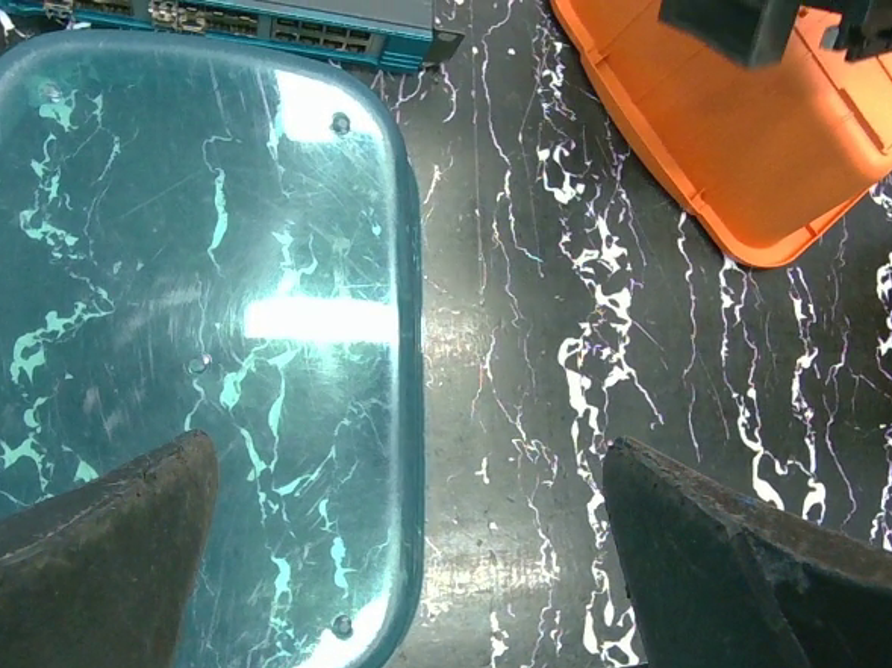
forward reach from the fingertips to the teal container at pixel <187, 238> (cm): 17.5
the orange container at pixel <767, 144> left/right from fingers (cm; positive means right): +22.5
the teal container at pixel <187, 238> left/right of gripper: left
